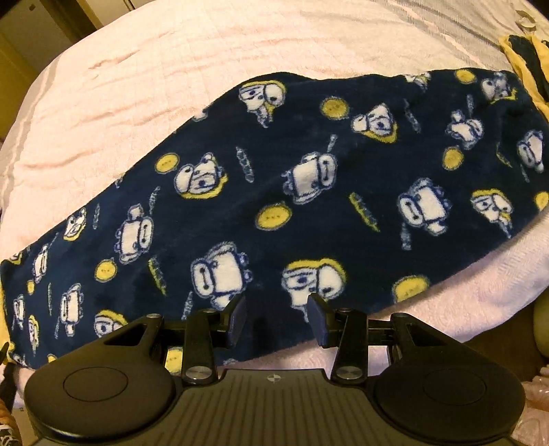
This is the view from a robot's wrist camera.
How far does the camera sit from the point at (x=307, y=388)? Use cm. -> 5.4 cm
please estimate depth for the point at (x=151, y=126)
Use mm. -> 325 mm
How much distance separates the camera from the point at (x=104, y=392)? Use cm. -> 4.2 cm
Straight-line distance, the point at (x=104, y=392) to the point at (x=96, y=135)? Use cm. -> 47.9 cm
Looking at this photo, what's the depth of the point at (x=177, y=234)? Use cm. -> 23.1 cm
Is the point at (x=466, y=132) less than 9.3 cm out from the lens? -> no
